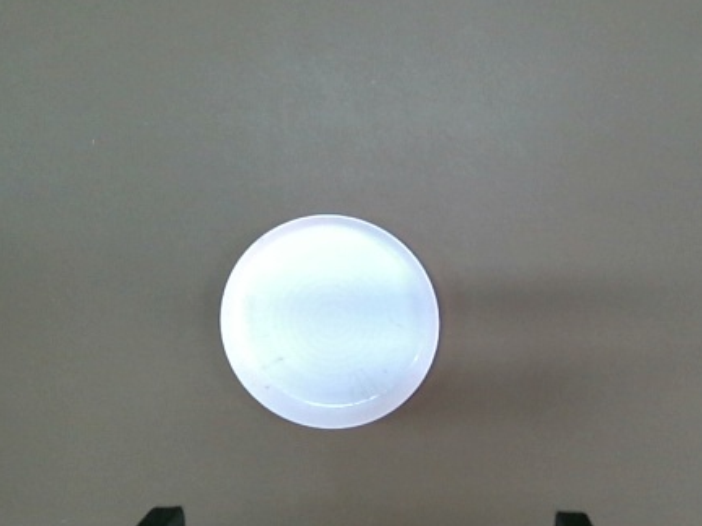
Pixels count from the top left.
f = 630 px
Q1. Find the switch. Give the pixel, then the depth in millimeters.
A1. not in the image

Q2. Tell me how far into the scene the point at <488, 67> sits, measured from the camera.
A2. 518 millimetres

